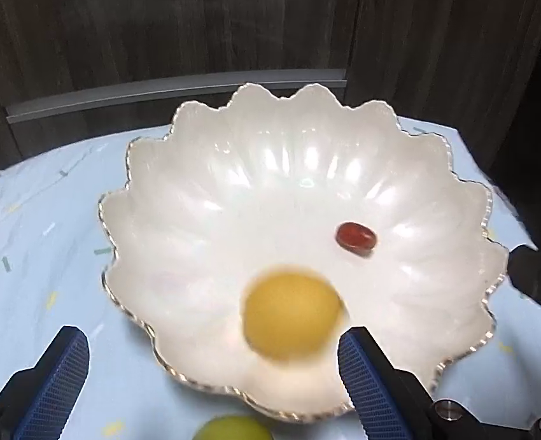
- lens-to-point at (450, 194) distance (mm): 298
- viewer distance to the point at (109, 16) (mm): 466
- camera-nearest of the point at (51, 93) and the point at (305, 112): point at (305, 112)
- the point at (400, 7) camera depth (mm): 541
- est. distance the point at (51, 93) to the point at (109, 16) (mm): 164
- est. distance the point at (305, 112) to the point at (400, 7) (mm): 358
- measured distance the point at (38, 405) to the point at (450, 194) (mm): 310
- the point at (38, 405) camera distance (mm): 68
